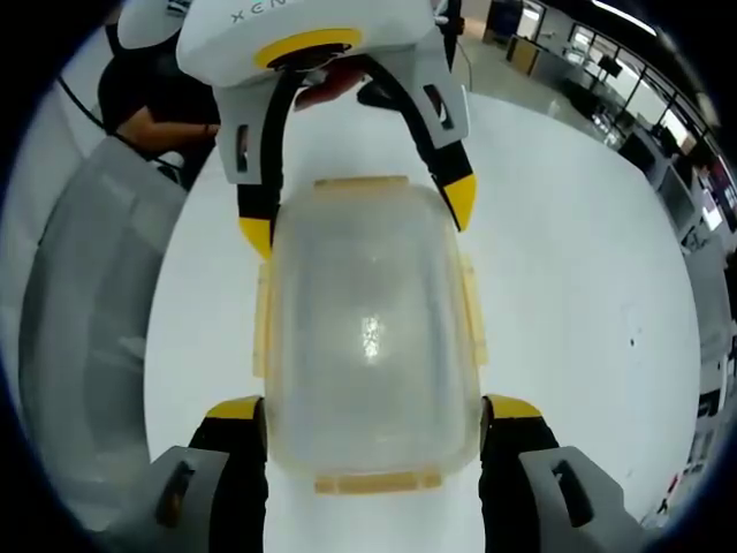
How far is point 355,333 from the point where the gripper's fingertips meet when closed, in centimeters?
3.5

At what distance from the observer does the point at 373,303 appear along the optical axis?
141mm

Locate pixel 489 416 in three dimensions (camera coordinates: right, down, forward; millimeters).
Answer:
(47, 53, 79)

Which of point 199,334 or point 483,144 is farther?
point 483,144

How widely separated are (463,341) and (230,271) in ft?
0.68

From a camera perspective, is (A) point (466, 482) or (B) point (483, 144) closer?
(A) point (466, 482)

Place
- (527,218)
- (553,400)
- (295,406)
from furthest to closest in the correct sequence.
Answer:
(527,218), (553,400), (295,406)

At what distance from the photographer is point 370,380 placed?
0.13 m

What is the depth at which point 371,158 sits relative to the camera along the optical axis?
258 mm

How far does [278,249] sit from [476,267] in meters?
0.17

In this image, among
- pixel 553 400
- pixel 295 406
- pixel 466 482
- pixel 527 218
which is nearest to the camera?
pixel 295 406

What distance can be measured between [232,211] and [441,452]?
0.29 m

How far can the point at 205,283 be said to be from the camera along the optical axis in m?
0.20

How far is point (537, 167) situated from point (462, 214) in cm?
26.2

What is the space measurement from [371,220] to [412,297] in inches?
2.24

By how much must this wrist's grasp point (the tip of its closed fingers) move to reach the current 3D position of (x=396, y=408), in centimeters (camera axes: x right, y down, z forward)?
(0.2, 1.2, -0.8)

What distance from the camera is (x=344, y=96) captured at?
0.33 m

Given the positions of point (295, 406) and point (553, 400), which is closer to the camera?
point (295, 406)

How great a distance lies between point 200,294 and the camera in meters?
0.20

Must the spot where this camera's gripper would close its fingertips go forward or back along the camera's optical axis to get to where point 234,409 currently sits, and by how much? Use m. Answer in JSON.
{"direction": "back", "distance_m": 0.049}

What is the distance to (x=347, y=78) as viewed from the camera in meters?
0.11

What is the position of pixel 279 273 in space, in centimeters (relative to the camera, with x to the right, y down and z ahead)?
(-5.8, -0.6, 14.3)

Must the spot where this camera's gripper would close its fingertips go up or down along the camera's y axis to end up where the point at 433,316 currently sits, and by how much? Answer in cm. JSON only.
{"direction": "up", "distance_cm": 3.6}

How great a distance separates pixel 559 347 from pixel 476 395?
136 mm

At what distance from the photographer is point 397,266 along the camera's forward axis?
5.83 inches

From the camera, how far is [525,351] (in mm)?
179

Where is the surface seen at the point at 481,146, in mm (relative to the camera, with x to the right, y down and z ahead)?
(153, -191, 278)
